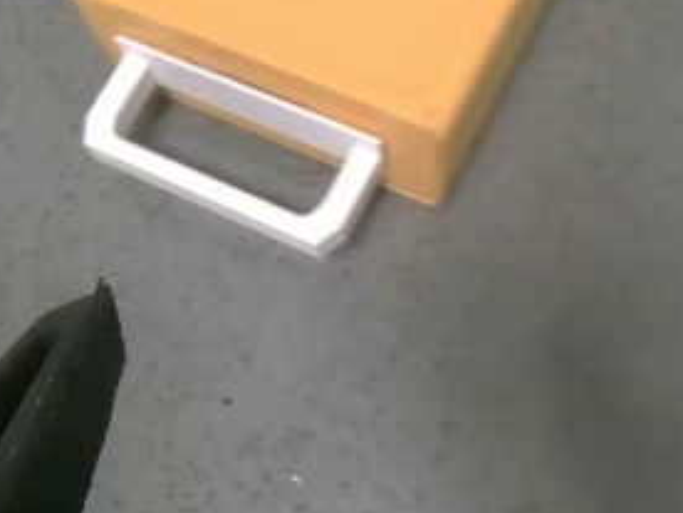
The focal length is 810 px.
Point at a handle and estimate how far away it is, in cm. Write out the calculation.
Position in the image: (149, 70)
Edges: (208, 207), (255, 90)
Span in pixels = sqrt((255 - 208)^2 + (207 - 90)^2) = 126 px
Actual span: about 6.1 cm
Depth = focal length * actual span / span in pixels = 810 * 6.1 / 126 = 39.2 cm
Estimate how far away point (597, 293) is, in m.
0.397
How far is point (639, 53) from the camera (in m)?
0.432
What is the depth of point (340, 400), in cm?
39.4
